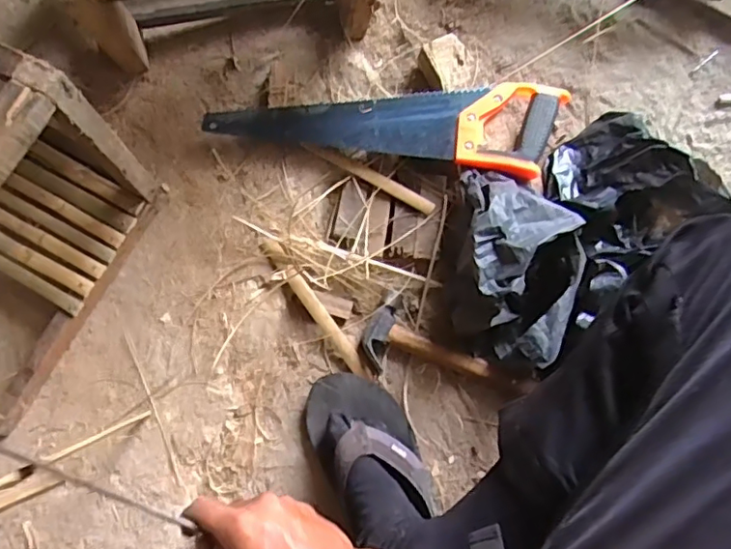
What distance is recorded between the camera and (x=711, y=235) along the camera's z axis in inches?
18.85

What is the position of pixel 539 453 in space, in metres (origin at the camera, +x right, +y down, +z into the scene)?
(0.143, 0.147, 0.488)

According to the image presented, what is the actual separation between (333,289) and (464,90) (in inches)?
11.83

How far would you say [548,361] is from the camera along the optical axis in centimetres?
61.9

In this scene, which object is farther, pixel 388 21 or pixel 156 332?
pixel 388 21

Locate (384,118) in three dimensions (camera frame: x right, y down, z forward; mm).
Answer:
(23, -192, 723)

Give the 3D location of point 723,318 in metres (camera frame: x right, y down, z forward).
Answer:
(0.259, 0.032, 0.433)

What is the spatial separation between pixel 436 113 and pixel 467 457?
0.410 meters

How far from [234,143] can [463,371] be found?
0.389m

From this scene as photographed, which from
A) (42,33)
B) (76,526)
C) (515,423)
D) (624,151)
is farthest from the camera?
(42,33)

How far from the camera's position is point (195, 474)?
2.122 ft

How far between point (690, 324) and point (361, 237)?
37.1 cm

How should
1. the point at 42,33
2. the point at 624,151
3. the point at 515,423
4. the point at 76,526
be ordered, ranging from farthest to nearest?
the point at 42,33
the point at 624,151
the point at 76,526
the point at 515,423

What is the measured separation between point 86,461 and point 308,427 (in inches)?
9.62

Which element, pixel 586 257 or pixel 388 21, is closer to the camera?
pixel 586 257

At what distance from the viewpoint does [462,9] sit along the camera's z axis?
81.8 cm

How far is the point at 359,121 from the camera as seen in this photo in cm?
72.3

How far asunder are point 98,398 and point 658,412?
558mm

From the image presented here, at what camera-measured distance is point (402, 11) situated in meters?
0.800

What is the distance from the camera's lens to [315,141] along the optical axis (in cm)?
72.0

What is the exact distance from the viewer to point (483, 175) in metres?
0.702

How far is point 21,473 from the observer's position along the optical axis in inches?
16.27

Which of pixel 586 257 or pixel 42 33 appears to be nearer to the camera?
pixel 586 257
